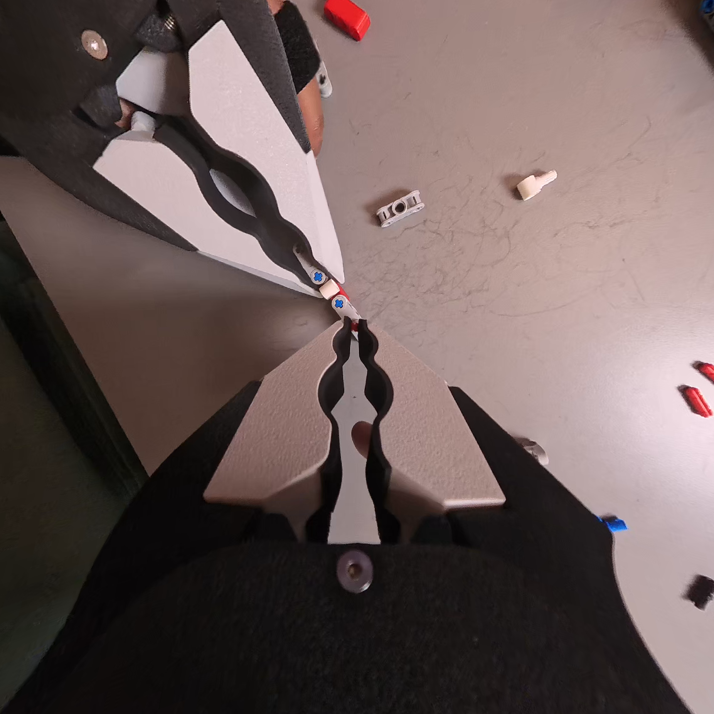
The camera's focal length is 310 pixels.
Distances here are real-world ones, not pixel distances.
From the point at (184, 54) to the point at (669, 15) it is 196 mm.
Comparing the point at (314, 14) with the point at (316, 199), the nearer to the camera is the point at (316, 199).
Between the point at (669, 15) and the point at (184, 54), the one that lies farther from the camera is the point at (669, 15).
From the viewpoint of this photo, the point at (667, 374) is 151 mm away.
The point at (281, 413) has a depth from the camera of 84 mm.
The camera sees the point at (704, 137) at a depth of 134 mm.
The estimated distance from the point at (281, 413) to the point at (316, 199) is 93 mm.
